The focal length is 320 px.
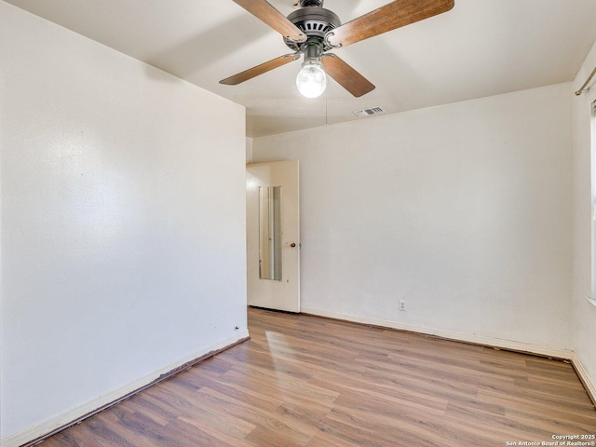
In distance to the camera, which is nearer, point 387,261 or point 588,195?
point 588,195

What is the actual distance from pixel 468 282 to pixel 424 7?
9.08 ft

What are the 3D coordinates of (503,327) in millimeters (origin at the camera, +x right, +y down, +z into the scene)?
(1997, 1010, 3115)

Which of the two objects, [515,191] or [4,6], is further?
[515,191]

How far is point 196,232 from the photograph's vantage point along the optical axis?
2941 millimetres

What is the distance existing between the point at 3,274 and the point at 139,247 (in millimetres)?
805

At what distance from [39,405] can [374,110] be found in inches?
147

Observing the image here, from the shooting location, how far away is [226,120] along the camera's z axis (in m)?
3.25

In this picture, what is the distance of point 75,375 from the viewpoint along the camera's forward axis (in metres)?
2.09

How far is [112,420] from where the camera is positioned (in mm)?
2078

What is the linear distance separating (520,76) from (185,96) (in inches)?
112

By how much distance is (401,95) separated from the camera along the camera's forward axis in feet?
10.2

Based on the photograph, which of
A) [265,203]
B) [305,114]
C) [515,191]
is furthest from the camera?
[265,203]

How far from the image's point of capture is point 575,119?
8.98ft

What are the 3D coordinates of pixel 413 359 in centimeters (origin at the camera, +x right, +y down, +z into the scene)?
(105, 124, 291)

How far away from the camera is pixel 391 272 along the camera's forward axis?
12.2 feet

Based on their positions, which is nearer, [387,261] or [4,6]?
[4,6]

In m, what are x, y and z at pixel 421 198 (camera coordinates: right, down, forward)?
(1.36, -0.27, 3.53)

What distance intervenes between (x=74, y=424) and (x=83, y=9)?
253cm

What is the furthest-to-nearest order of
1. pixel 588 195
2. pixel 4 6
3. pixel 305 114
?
pixel 305 114, pixel 588 195, pixel 4 6

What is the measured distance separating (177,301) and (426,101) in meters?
3.08

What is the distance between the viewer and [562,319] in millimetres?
2867

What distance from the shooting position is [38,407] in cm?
192
